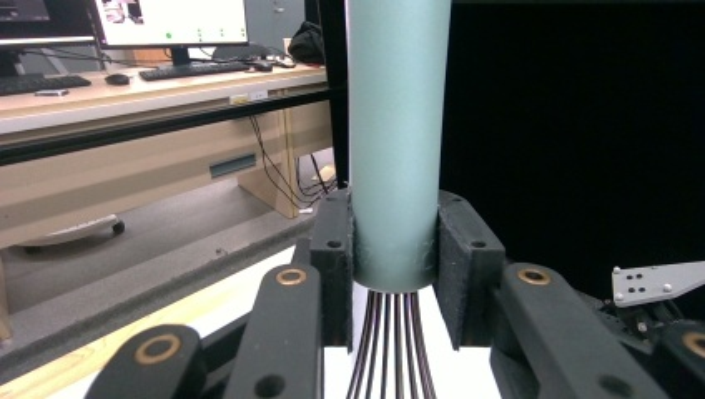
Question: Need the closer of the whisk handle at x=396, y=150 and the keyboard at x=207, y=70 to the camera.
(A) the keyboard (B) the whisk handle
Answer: B

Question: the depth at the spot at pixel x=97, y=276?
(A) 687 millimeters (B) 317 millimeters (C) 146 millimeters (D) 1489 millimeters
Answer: D

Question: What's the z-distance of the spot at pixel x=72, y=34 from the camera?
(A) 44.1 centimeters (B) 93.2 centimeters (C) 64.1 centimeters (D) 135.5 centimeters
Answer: D

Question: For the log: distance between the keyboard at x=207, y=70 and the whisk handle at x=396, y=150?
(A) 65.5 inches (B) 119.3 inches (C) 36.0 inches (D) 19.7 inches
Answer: A

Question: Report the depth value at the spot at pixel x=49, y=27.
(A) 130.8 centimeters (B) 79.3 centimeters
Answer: A

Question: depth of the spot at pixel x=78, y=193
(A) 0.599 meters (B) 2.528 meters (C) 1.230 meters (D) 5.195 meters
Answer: C

